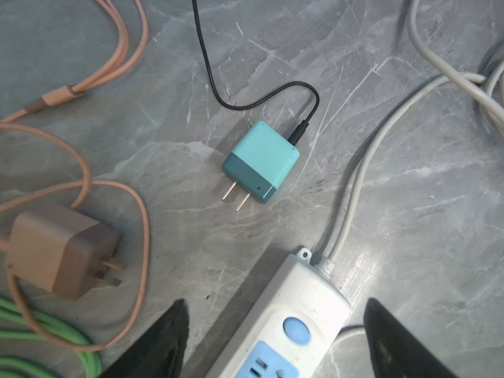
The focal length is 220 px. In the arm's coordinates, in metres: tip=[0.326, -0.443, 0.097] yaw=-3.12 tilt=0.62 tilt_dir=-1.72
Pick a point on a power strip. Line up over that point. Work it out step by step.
Power strip: pixel (309, 289)
Going straight down, the gripper lands at: (267, 271)
Gap right in the picture ≈ 0.027 m
Gap up in the picture ≈ -0.007 m
Picture right, in the arm's axes = (cos(yaw), sin(yaw)) = (cos(-3.12), sin(-3.12)) = (-1.000, -0.022)
Picture up, in the arm's axes = (-sin(yaw), cos(yaw)) = (0.022, -1.000)
Move = gap right · picture right + gap up · picture up = 0.027 · (-1.000, -0.022) + (-0.007) · (0.022, -1.000) = (-0.027, 0.006) m
New position = tip + move = (0.326, -0.443) + (-0.027, 0.006) = (0.299, -0.437) m
Distance to move = √((-0.027)² + 0.006²) = 0.028 m
Already lined up (within 0.02 m)? 0.028 ≥ 0.02, so no
